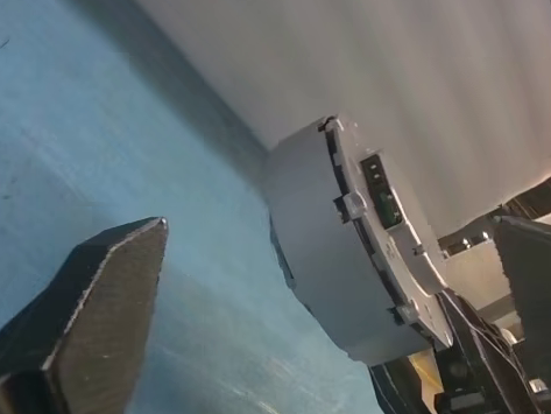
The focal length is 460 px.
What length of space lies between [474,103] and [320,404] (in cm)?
51.6

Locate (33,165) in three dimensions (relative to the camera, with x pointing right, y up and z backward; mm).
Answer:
(-124, 21, -234)

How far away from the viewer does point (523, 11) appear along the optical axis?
59.0 cm

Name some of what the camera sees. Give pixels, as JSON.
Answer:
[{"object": "housing", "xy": [350, 259]}]

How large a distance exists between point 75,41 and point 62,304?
0.350 metres

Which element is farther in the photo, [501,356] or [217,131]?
[217,131]

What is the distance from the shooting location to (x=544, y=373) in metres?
0.083

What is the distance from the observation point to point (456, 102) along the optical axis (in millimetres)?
680

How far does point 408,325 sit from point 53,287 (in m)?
0.096

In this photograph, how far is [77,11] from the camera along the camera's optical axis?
0.395 m

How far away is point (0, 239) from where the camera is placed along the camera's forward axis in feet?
0.621

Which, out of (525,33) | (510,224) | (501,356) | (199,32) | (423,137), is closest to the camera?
(510,224)

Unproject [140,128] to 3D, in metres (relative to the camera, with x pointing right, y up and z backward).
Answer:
(-0.110, 0.064, -0.374)

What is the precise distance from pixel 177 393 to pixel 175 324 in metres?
0.042

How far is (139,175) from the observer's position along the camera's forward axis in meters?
0.329

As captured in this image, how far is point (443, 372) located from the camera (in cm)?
18.1

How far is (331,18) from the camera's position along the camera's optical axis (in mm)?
563

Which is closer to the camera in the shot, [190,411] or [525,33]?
[190,411]
